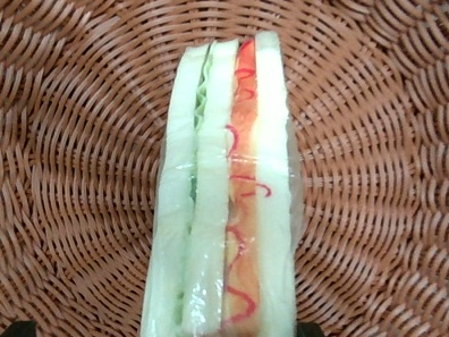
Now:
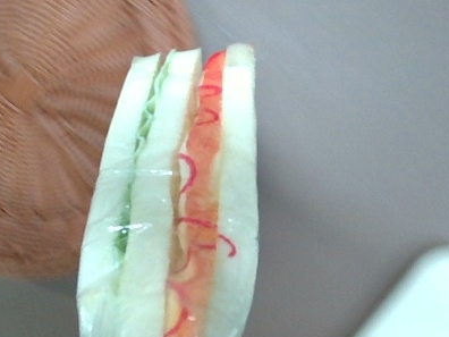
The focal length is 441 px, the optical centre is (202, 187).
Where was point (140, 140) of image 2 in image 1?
moved
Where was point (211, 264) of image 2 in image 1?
moved
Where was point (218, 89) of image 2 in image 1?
moved
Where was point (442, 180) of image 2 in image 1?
out of view
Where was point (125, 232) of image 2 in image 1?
moved
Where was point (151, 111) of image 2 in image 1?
moved
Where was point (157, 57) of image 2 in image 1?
moved
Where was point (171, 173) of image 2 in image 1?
moved
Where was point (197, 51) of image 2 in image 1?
moved
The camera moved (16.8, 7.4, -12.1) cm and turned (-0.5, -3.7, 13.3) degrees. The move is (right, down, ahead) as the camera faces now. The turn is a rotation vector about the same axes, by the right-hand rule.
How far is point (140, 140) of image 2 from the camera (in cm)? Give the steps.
Same point in image 1: it moved, so can't triangulate
Estimated depth ~ 13.6 cm
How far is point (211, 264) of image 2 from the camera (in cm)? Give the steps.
Same point in image 1: it moved, so can't triangulate
Estimated depth ~ 11.3 cm
